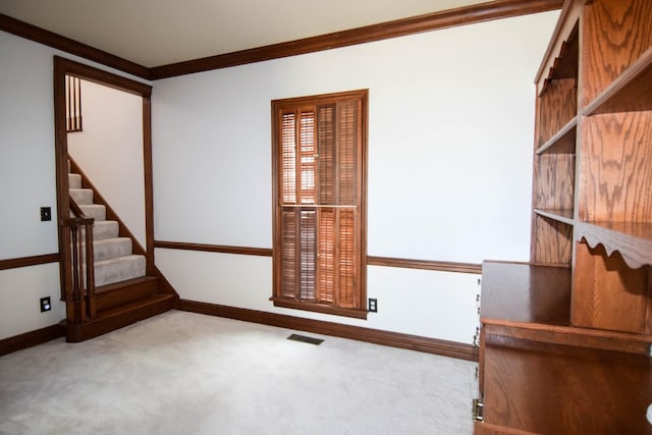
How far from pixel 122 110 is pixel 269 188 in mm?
2193

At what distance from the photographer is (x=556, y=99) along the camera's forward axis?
2227 millimetres

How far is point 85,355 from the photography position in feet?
9.50

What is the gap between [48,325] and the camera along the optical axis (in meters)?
3.20

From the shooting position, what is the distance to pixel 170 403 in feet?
7.29

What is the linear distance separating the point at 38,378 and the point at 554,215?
3.36 metres

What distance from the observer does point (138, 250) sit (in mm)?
4285

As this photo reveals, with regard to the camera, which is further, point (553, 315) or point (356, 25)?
point (356, 25)

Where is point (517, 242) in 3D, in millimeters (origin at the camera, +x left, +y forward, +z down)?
(-1377, 2637, 184)

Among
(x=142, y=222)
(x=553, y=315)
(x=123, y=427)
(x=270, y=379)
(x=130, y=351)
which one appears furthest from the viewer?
(x=142, y=222)

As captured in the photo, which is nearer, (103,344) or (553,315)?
(553,315)

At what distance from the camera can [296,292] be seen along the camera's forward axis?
341 centimetres

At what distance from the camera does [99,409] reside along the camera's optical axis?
2.17m

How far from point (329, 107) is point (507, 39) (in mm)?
1411

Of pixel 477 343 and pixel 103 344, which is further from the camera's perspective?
pixel 103 344

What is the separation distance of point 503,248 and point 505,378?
1.71 m

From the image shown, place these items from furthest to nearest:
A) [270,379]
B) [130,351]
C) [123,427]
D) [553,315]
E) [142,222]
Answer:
1. [142,222]
2. [130,351]
3. [270,379]
4. [123,427]
5. [553,315]

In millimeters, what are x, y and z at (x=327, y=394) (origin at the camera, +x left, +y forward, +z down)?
(-10, 2318, 1123)

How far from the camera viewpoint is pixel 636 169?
1.10 meters

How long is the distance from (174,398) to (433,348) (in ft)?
6.21

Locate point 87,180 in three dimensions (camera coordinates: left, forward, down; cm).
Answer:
(304, 466, -47)

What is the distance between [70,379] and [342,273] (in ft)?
6.94

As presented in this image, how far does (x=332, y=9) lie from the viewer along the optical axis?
2.69 meters
